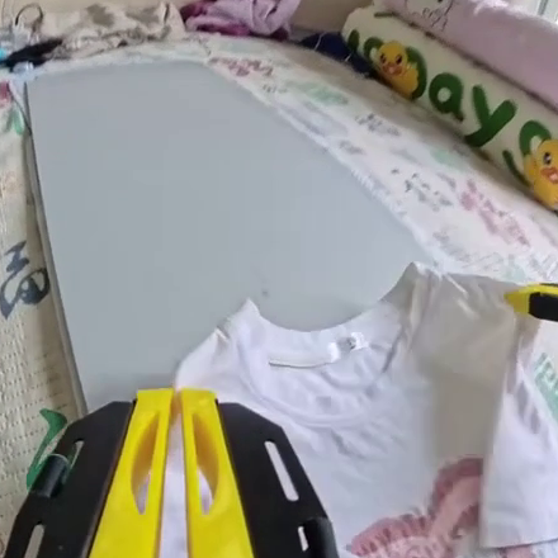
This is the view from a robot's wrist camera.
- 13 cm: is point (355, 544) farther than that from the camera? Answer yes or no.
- yes
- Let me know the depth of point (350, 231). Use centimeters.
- 44.2 cm
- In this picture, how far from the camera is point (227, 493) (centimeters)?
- 7.1 cm
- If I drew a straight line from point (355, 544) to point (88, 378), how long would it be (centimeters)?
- 22.3 cm
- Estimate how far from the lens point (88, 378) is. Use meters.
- 0.219 m
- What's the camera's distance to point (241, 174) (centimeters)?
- 46.4 cm
